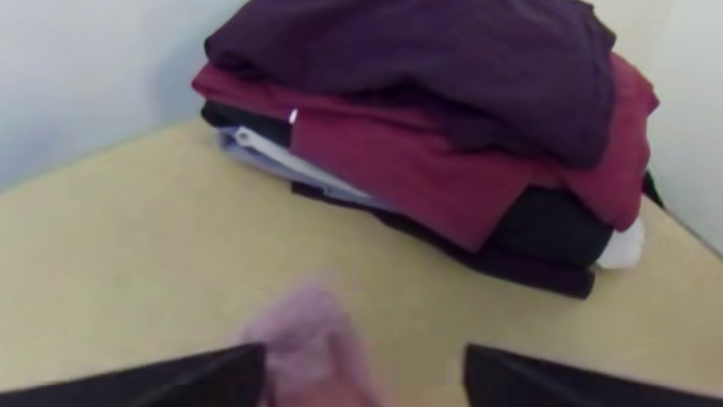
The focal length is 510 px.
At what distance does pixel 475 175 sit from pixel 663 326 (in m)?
0.194

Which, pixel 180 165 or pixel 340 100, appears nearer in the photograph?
pixel 340 100

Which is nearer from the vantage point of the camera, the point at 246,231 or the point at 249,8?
the point at 249,8

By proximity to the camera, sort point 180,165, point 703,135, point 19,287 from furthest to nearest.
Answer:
point 703,135 → point 180,165 → point 19,287

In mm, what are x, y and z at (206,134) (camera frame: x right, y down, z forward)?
(-139, -63, 439)

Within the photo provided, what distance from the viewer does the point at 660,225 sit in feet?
1.368

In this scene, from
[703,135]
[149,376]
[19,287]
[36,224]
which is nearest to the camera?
[149,376]

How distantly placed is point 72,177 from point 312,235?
0.713 ft

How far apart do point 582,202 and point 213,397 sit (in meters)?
0.293

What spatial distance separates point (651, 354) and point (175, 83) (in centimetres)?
49.8

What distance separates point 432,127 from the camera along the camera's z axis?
0.320 metres

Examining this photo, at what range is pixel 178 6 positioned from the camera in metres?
0.444

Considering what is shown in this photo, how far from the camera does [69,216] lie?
351 millimetres

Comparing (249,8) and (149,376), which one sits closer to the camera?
(149,376)

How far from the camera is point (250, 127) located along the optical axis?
1.135 ft

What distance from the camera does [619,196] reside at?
30.5 cm

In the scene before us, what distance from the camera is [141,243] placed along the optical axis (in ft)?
1.120

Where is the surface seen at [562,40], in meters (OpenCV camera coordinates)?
(0.136, -0.112, 0.314)

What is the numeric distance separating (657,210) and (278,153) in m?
0.357

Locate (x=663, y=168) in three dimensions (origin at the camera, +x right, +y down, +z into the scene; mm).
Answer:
(1112, -141, 1633)

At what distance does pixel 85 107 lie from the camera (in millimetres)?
437

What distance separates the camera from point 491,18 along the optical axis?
308mm

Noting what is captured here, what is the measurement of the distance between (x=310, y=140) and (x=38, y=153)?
0.303 metres
